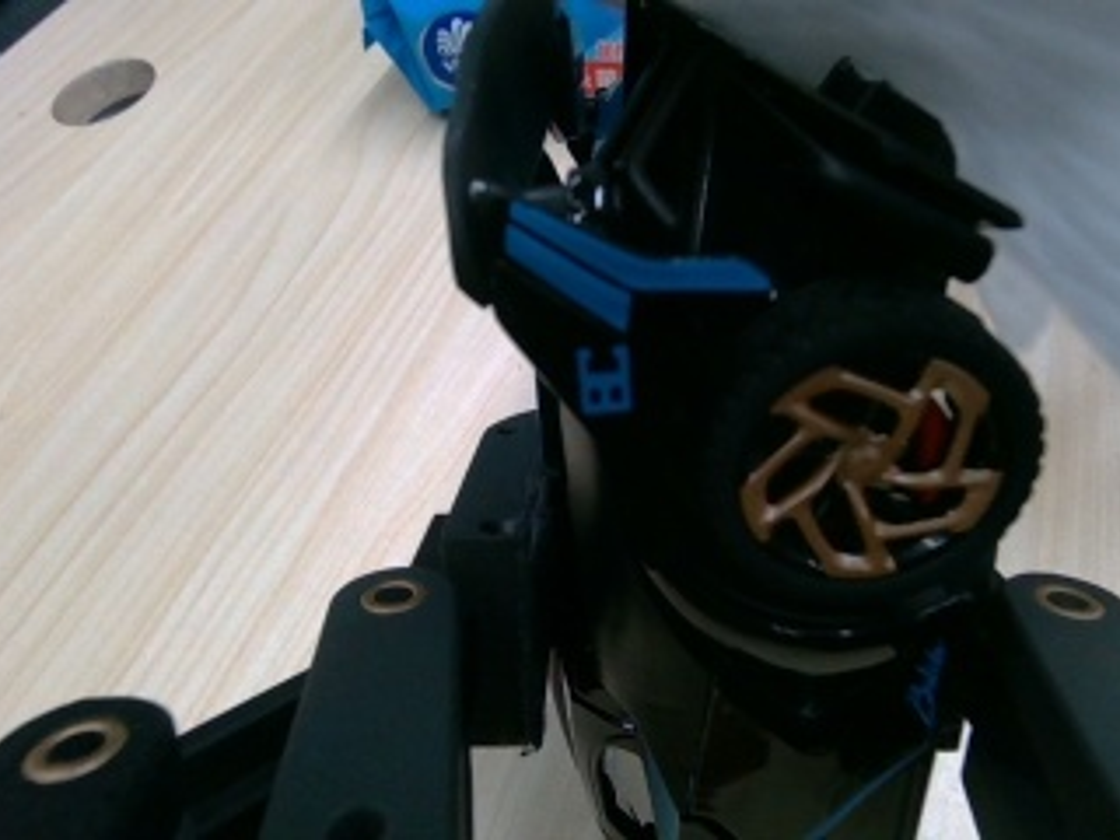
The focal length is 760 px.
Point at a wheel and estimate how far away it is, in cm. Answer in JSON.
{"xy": [869, 442], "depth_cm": 6.3}
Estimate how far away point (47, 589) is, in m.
0.217
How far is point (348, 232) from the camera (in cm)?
27.8
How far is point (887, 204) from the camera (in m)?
0.062
